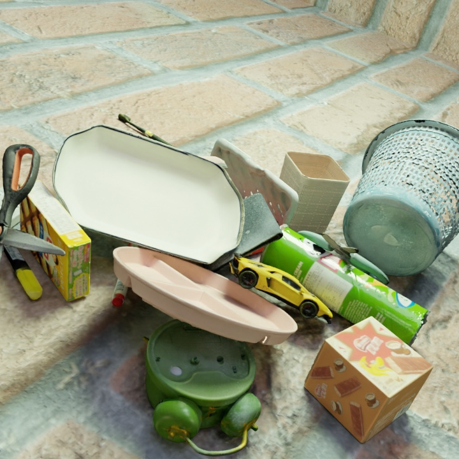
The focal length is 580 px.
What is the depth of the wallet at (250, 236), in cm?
83.5
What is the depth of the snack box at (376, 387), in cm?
66.9
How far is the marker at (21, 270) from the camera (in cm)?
71.6
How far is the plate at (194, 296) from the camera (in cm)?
68.1
